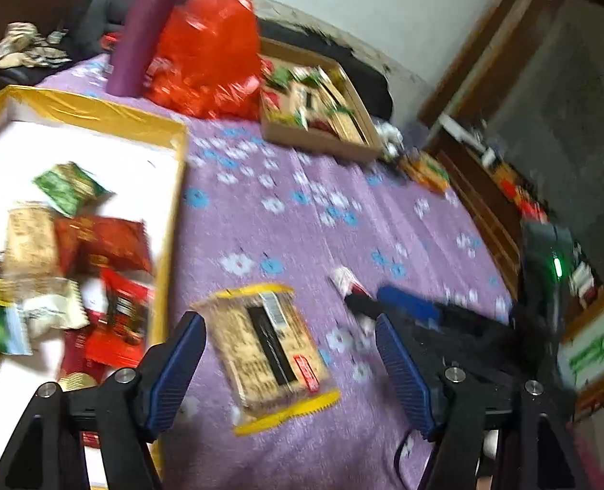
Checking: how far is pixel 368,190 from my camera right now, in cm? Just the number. 43.3
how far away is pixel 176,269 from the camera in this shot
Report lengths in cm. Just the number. 20.3
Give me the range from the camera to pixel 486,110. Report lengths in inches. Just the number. 51.3
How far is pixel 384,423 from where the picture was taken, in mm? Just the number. 192
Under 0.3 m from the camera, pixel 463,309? Yes
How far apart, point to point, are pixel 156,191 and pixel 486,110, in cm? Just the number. 173.4
